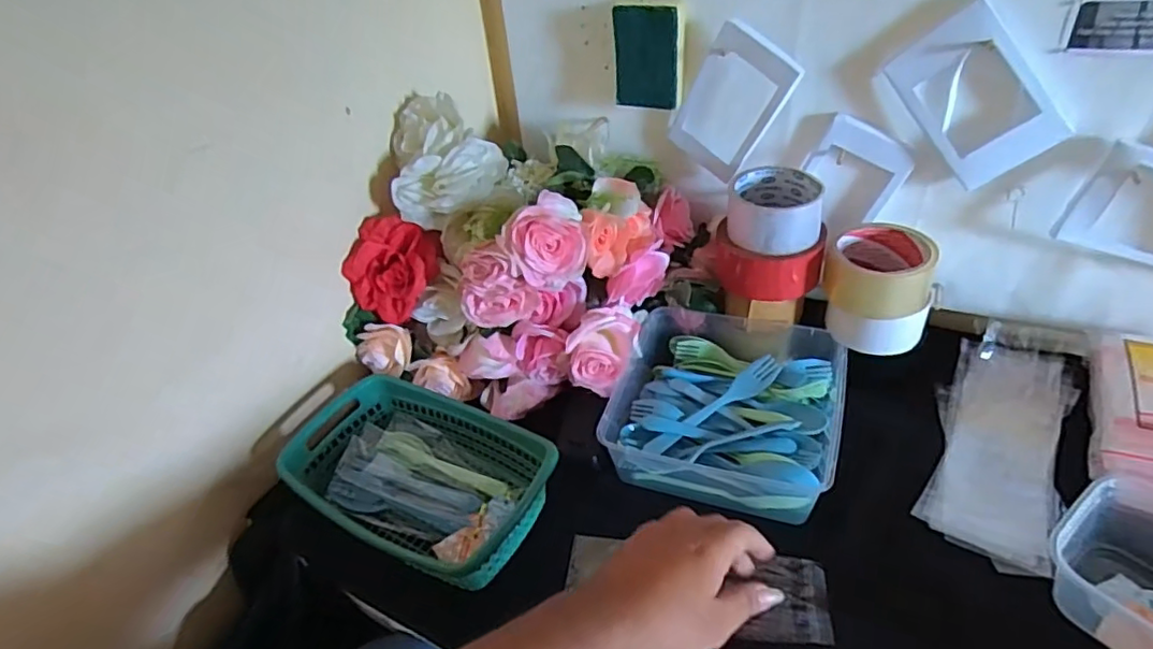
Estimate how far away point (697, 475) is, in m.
0.577
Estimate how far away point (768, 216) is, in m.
0.582
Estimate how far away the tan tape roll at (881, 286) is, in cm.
59.2
